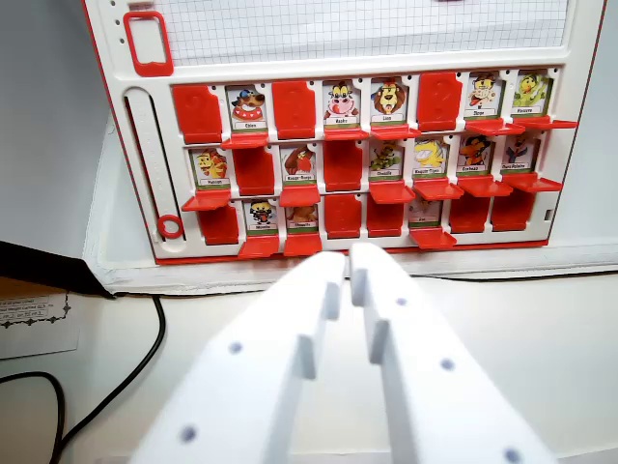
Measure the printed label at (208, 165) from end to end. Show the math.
Physical span: about 3.0 cm
Edge pixels: (206, 148), (212, 189)
Span in pixels = sqrt((212 - 206)^2 + (189 - 148)^2) = 41 px
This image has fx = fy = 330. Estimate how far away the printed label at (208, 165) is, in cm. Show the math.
Distance from the camera = focal length * physical span / span in pixels = 330 * 3.0 / 41 = 24.1 cm
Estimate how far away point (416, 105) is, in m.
0.226
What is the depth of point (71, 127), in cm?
28.6
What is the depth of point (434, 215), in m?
0.263
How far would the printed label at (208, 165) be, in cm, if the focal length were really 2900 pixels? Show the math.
Distance from the camera = focal length * physical span / span in pixels = 2900 * 3.0 / 41 = 212.2 cm
